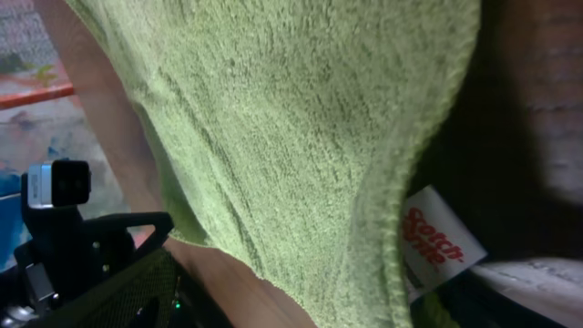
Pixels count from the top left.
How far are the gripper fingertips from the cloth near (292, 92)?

Looks like 61 mm.

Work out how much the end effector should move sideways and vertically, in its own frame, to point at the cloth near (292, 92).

It's 1 mm right and 50 mm up.

